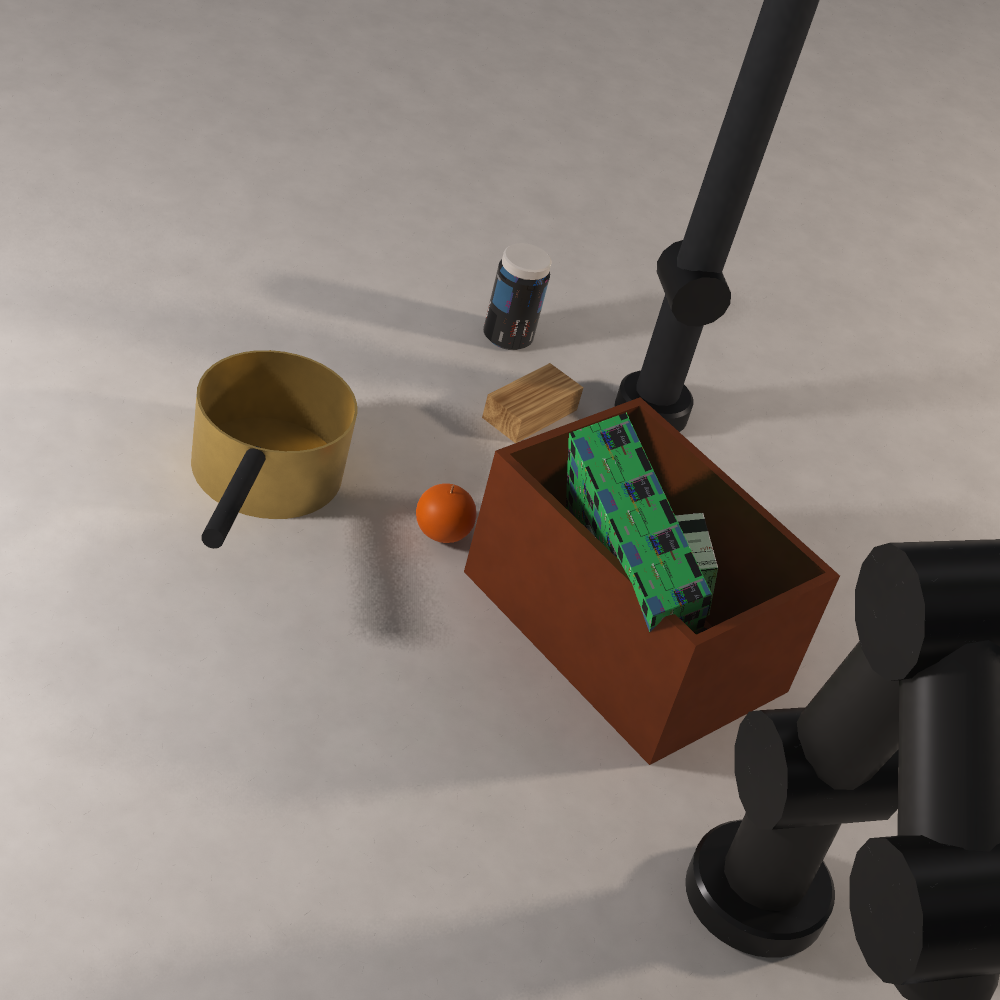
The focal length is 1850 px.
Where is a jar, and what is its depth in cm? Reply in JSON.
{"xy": [517, 296], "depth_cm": 220.5}
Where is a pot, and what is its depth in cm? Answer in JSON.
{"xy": [269, 419], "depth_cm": 207.0}
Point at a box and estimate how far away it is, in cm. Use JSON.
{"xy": [635, 521], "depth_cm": 174.0}
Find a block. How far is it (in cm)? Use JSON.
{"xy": [532, 402], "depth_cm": 213.8}
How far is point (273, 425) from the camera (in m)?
2.06
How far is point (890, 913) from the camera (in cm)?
128.6
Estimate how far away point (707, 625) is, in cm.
196.5
